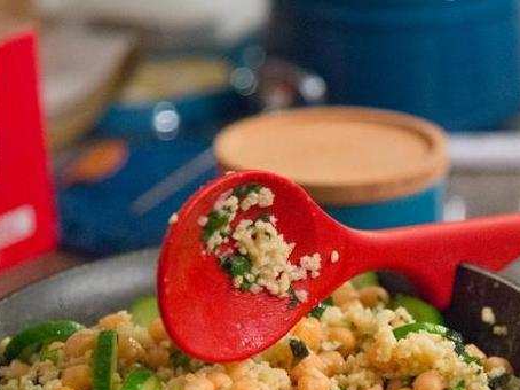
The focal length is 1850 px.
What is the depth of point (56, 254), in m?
1.051
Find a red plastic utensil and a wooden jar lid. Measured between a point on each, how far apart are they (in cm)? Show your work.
Red plastic utensil: at (356, 250), depth ~ 77.2 cm
Wooden jar lid: at (340, 150), depth ~ 96.1 cm
Offset across the image ~ 5.8 cm
Depth offset = 96.1 - 77.2 = 18.9 cm
Distance = sqrt(offset across the image**2 + depth offset**2) = sqrt(5.8**2 + 18.9**2) = 19.8 cm
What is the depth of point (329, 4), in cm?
116.1
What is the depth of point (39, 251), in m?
1.043
